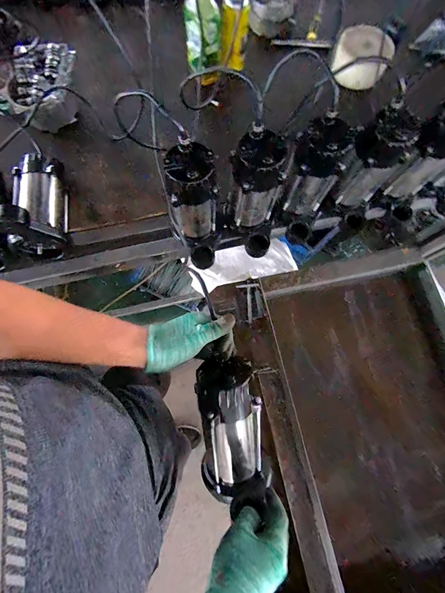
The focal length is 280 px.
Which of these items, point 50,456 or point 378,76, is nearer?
point 50,456

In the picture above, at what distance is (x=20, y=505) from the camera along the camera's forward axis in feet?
0.648

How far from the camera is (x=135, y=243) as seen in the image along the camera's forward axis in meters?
0.679

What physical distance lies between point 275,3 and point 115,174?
686 mm

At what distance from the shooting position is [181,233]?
2.073 feet

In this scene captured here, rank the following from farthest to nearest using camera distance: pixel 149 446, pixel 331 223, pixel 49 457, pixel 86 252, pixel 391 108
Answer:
pixel 331 223 → pixel 86 252 → pixel 391 108 → pixel 149 446 → pixel 49 457

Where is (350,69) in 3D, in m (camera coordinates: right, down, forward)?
(0.350, -0.623, 0.763)

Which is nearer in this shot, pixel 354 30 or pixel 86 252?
pixel 86 252

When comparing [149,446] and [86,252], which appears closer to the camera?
[149,446]

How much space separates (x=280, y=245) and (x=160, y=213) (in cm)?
50.0

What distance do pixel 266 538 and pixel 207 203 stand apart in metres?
0.535

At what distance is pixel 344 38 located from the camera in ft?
2.516

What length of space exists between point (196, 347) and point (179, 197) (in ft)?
0.880

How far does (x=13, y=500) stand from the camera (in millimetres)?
194

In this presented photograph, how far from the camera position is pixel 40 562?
20.6 centimetres

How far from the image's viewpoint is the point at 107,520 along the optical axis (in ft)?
0.938

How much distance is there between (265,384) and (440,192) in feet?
2.116

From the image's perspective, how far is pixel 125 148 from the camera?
29.28 inches

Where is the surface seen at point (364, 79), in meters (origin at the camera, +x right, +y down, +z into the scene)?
(0.393, -0.605, 0.774)

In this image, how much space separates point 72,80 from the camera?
686mm

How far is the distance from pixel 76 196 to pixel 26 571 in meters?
0.696

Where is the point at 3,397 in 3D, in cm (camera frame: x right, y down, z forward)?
(-17.3, 7.9, 22.3)

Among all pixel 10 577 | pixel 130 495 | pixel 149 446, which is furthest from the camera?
pixel 149 446
